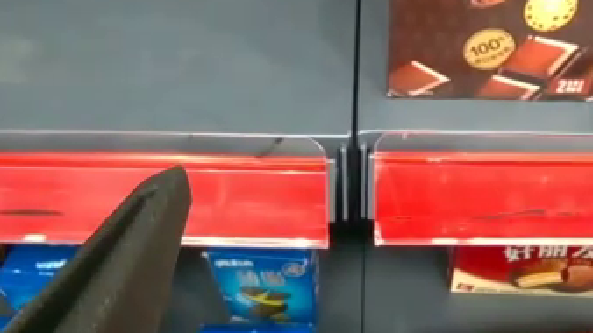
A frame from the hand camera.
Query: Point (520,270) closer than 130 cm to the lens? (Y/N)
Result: Y.
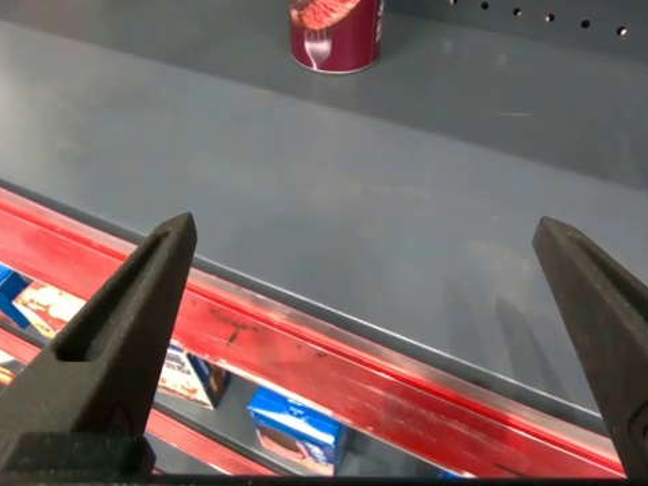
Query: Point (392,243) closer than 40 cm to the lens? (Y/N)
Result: Y.
